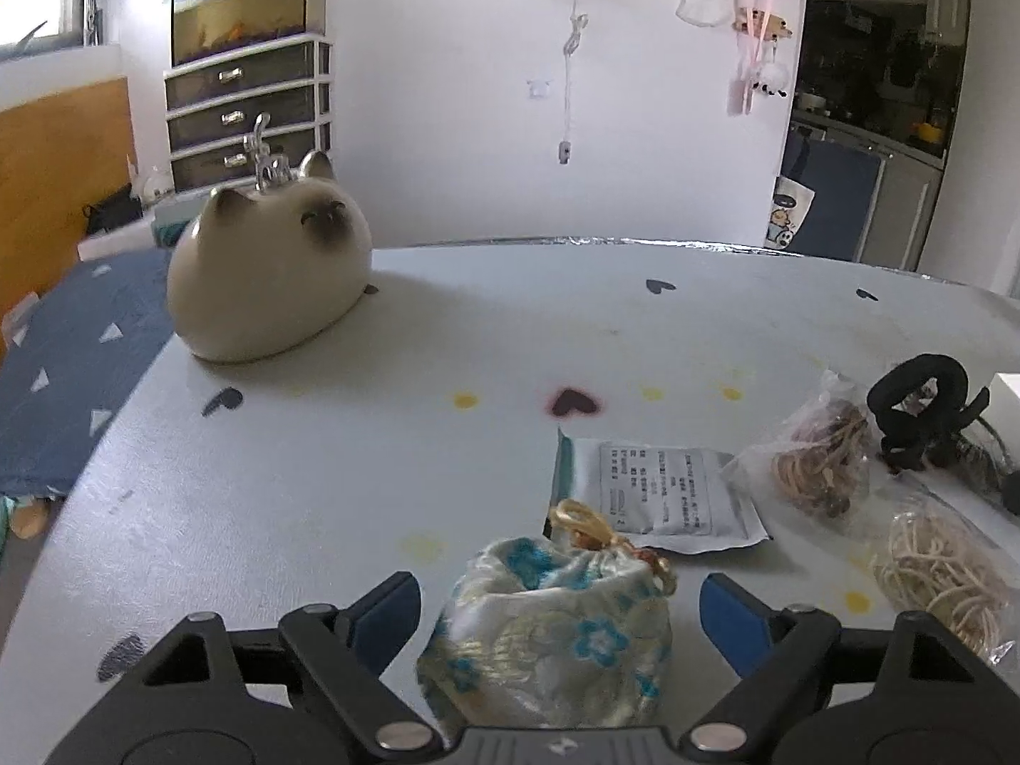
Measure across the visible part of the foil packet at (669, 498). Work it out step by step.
Actual size ≈ 9.7 cm
Edge pixels: (553, 487), (754, 507)
Size in the image = √((754 − 553)² + (507 − 487)²) = 202 px
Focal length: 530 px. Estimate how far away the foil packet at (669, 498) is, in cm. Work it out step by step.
Distance from the camera = focal length × actual size ÷ size in the image = 530 × 9.7 ÷ 202 = 25.5 cm
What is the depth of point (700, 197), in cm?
125.7
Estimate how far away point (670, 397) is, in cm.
31.6
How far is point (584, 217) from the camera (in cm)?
125.0
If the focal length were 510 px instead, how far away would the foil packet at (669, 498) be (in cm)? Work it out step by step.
Distance from the camera = focal length × actual size ÷ size in the image = 510 × 9.7 ÷ 202 = 24.5 cm
